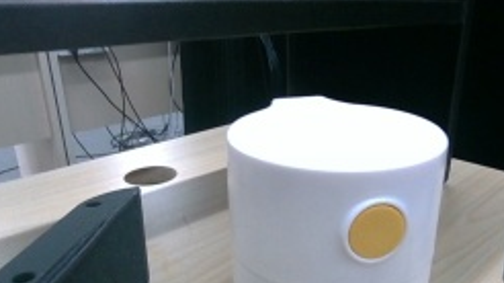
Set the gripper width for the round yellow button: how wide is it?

I'd say 1.5 centimeters.

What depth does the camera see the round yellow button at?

Close to 10.8 centimeters.

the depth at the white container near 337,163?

10.6 centimeters.

